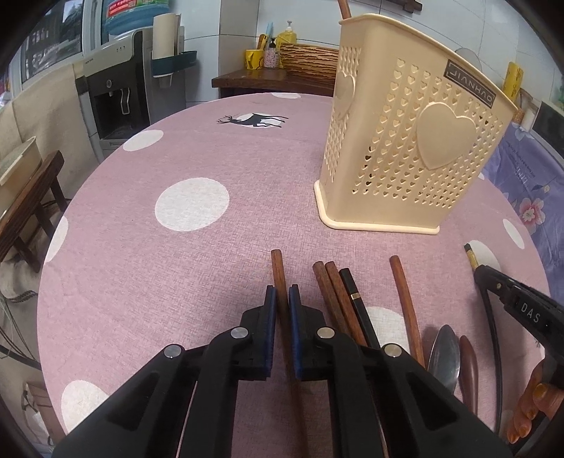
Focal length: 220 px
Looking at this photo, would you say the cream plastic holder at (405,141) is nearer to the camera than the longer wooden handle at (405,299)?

Yes

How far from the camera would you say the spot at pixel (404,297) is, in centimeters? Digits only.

13.2

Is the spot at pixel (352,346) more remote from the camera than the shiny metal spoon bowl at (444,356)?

No

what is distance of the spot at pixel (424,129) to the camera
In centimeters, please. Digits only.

9.9

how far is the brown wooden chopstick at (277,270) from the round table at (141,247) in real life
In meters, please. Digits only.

0.108

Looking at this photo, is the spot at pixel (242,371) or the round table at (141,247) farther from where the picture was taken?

round table at (141,247)

